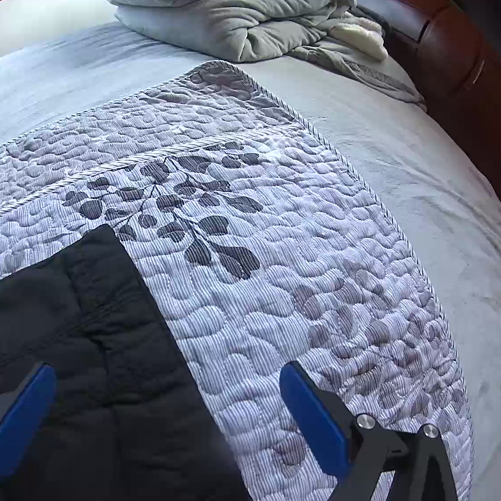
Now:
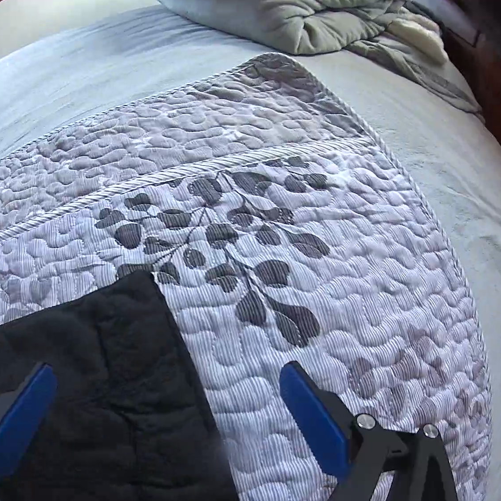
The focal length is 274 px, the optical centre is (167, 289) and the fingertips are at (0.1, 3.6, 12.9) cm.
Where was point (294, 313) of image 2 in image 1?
[235, 252]
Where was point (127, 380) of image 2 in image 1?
[96, 307]
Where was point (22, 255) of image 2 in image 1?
out of view
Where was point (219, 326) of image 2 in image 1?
[172, 268]
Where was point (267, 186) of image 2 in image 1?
[207, 165]
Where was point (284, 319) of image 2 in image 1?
[227, 258]
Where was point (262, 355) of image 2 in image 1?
[211, 287]
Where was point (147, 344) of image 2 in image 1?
[111, 275]
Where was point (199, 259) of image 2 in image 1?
[151, 221]
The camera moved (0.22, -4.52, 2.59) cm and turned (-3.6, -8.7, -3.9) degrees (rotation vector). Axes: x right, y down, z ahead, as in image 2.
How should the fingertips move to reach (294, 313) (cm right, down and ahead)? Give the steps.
Match in image 1: (235, 252)
Lens distortion: large, but it has little effect on this depth
Without the rotation = (235, 252) rotated by (3.6, 8.7, 3.9) degrees = (285, 238)
Disparity in y = 238 - 313 = -75 px
Pixels from centre = 238 - 289 = -51 px
Depth = (focal length × move down - pixels from centre × move ahead) / disparity = (274 × (-4.52) - (-51) × 2.59) / (-75) = (-1238.48 - (-132.09)) / (-75) = -1106.39 / (-75) = 14.8 cm
Right of the camera ≈ 7.5 cm
Down from the camera ≈ 1.4 cm
From the fingertips = (right, down, depth) - fingertips = (7.5, 1.4, 14.8) - (0.1, 3.6, 12.9) = (7.4, -2.2, 1.9) cm
Between the fingers? no
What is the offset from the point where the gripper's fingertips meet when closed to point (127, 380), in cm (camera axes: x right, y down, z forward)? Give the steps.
Match in image 1: (96, 307)
Lens distortion: small
Without the rotation = (96, 307) rotated by (3.6, 8.7, 3.9) degrees = (139, 286)
Disparity in y = 286 - 380 = -94 px
Pixels from centre = 286 - 289 = -3 px
Depth = (focal length × move down - pixels from centre × move ahead) / disparity = (274 × (-4.52) - (-3) × 2.59) / (-94) = (-1238.48 - (-7.77)) / (-94) = -1230.71 / (-94) = 13.1 cm
Right of the camera ≈ -2.0 cm
Down from the camera ≈ 4.6 cm
From the fingertips = (right, down, depth) - fingertips = (-2.0, 4.6, 13.1) - (0.1, 3.6, 12.9) = (-2.1, 1.0, 0.2) cm
Between the fingers? maybe
